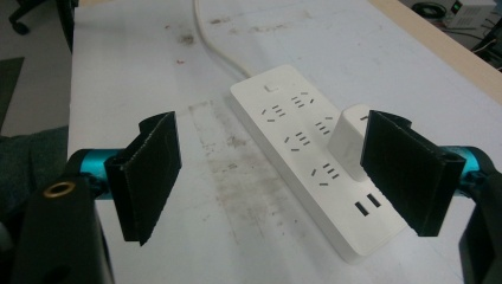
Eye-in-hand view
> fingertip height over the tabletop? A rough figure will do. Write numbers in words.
Five inches.
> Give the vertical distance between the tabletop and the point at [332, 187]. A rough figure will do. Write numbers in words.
One inch.
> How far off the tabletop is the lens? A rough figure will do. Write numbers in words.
Nine inches.
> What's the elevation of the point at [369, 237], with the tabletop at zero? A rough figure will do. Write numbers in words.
One inch.
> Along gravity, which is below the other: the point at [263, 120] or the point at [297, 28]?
The point at [297, 28].
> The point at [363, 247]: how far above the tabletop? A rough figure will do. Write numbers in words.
One inch.
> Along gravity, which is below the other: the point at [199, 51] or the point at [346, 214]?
The point at [199, 51].
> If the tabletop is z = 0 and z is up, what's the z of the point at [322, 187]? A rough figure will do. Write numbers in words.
One inch.
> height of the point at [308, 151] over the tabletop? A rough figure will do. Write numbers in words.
One inch.
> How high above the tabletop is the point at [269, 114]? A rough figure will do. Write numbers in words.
One inch.
